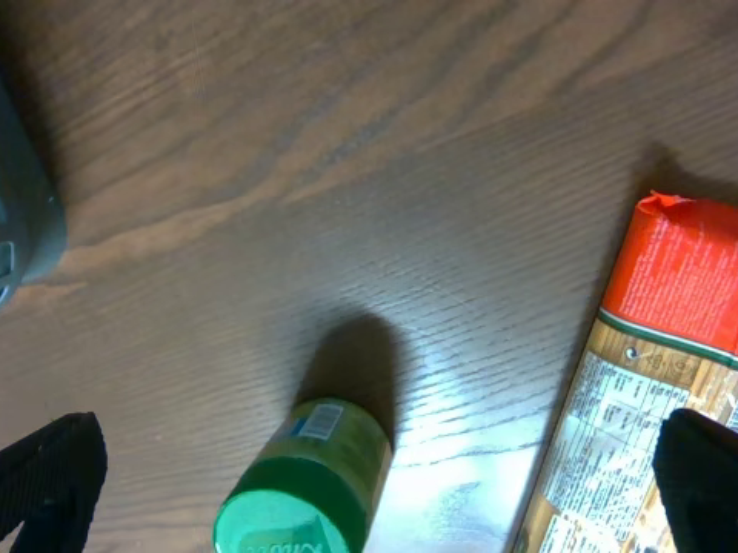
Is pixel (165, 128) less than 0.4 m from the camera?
yes
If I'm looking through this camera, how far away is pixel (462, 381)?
Pixel (462, 381) appears at a camera distance of 0.265 m.
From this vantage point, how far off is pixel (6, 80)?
In this image, the depth of pixel (6, 80) is roughly 0.288 m.
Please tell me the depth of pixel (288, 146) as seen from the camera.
Along the camera's viewing axis, pixel (288, 146) is 0.256 m out.
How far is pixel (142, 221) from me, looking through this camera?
From the lens, pixel (142, 221) is about 0.290 m away.
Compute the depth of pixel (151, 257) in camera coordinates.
The distance from the camera to pixel (151, 257) is 0.294 m.
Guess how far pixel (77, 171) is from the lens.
From where the picture was taken, pixel (77, 171) is about 0.292 m away.
